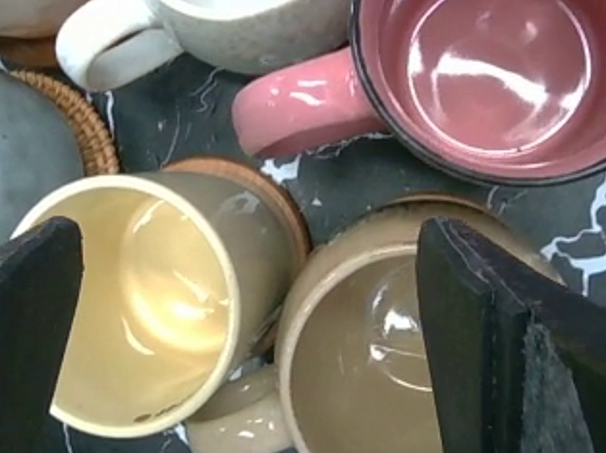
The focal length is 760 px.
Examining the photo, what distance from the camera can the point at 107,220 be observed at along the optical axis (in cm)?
29.0

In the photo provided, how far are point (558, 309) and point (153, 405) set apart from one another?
17.9cm

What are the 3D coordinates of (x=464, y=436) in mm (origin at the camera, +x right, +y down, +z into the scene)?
(24, 32, 119)

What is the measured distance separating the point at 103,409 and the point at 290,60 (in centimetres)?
13.2

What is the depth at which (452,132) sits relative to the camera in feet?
0.989

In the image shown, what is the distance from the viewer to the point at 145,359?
0.296 m

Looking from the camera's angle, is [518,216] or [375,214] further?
[518,216]

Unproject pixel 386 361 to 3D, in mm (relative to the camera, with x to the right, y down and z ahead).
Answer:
(34, 53, 312)

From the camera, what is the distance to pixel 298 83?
204 millimetres

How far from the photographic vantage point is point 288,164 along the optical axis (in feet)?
1.070

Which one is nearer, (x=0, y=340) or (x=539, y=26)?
(x=0, y=340)

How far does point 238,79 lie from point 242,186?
47 mm

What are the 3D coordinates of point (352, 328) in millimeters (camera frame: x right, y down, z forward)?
(19, 39, 299)

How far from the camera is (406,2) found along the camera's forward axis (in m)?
0.246

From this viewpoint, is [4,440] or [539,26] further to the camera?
[539,26]

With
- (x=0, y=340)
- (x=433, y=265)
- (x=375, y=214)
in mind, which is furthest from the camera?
(x=375, y=214)

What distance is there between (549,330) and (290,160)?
0.797 ft

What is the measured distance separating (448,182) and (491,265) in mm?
205

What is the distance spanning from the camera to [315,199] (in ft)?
1.068

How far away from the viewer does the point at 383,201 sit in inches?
12.61

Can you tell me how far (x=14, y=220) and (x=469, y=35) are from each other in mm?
187

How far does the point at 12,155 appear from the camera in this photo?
0.266 metres

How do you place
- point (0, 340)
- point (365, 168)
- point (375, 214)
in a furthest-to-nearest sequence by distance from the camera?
point (365, 168) → point (375, 214) → point (0, 340)
